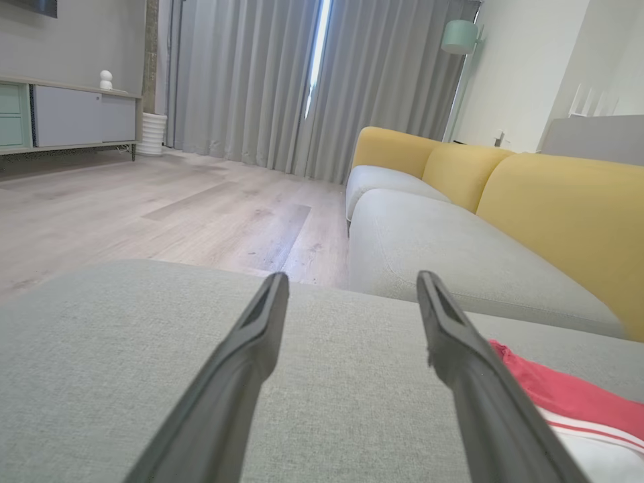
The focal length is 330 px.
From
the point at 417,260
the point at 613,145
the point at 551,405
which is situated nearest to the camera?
the point at 551,405

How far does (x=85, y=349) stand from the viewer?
269 mm

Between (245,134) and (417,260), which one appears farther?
(245,134)

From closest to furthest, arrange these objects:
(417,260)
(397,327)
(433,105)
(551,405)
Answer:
1. (551,405)
2. (397,327)
3. (417,260)
4. (433,105)

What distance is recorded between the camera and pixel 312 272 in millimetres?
1391

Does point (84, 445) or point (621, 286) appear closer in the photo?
point (84, 445)

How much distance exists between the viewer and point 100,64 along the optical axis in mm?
2617

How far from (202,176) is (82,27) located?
4.116ft

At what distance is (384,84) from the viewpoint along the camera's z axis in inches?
134.09

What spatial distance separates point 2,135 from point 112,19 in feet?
5.116

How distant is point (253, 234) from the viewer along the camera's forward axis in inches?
66.28

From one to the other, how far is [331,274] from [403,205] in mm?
425

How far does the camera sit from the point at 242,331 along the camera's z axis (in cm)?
8.2

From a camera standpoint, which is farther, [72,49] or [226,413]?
[72,49]

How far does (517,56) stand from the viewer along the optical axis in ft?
7.080

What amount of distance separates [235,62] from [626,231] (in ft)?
11.957

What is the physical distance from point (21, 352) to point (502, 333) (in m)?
0.487

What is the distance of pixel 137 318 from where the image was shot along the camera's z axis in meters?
0.318

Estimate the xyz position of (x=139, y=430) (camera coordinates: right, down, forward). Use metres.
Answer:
(-0.115, 0.119, 0.206)

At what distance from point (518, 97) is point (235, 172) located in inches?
94.23

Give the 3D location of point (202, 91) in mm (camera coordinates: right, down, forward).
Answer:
(-1241, -1562, 3555)

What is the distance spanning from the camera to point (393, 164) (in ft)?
9.144

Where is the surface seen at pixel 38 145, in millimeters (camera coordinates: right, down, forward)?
(-1509, -510, 1829)
